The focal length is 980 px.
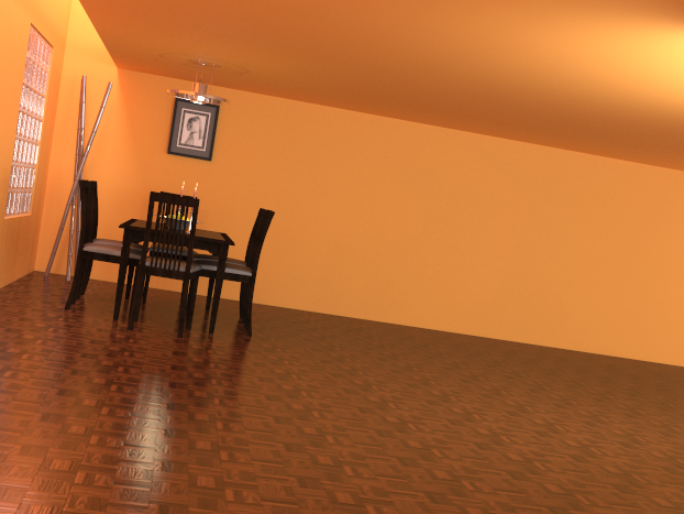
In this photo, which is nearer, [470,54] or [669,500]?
[669,500]

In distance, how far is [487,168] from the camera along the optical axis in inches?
331

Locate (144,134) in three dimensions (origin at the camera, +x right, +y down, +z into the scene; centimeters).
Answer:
(-160, -99, 794)

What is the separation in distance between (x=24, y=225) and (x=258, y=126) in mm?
2093

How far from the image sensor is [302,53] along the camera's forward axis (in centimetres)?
562

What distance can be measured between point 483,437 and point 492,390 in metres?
1.40

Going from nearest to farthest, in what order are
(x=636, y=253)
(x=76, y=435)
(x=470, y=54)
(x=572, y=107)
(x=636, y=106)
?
1. (x=76, y=435)
2. (x=470, y=54)
3. (x=636, y=106)
4. (x=572, y=107)
5. (x=636, y=253)

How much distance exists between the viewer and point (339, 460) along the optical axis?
3364mm

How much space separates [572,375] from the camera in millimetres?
6814

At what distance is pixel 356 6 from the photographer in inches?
163

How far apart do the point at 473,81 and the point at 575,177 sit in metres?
3.18

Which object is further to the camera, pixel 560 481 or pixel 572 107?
pixel 572 107

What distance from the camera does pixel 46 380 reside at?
3868 mm

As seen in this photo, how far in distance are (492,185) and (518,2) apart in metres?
4.84

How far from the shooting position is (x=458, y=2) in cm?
380

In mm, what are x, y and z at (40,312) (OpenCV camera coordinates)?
(-1766, 322, 5672)

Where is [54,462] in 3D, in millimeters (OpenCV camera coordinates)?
(-833, 595, 2791)

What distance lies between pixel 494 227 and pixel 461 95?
94.4 inches

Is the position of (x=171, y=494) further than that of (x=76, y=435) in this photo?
No

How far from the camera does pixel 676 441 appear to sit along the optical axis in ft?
15.9

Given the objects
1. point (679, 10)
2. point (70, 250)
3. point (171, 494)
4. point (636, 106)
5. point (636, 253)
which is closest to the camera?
point (171, 494)

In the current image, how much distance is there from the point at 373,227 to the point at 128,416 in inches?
196

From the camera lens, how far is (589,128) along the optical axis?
22.4 ft
